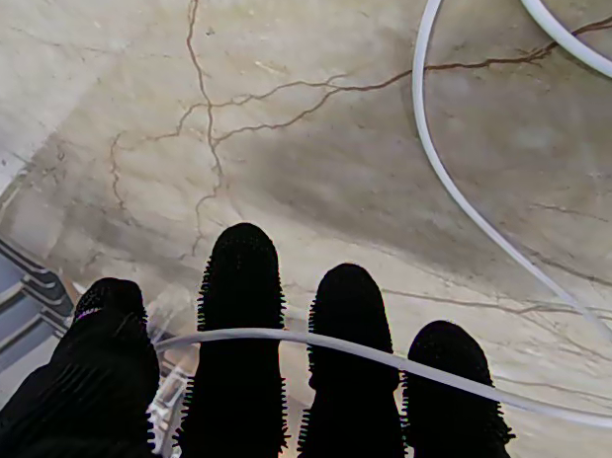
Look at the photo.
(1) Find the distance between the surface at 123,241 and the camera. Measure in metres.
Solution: It's about 0.440 m away.
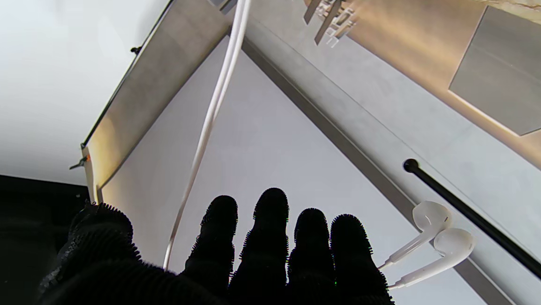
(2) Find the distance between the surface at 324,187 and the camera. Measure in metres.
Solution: It's about 0.515 m away.
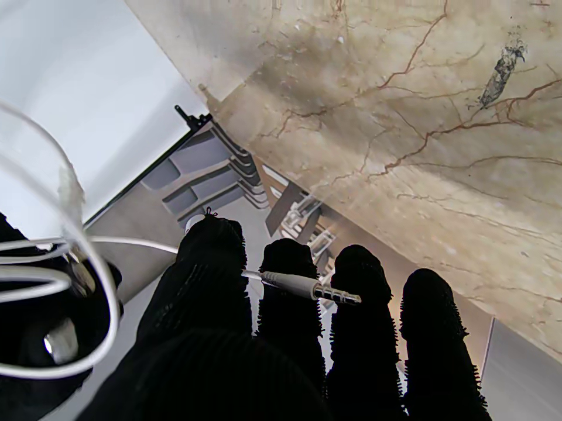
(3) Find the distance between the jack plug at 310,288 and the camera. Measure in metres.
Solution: It's about 0.110 m away.
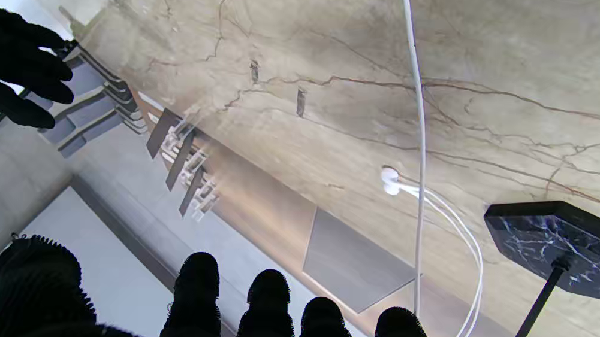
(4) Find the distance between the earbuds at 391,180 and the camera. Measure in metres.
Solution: It's about 0.297 m away.
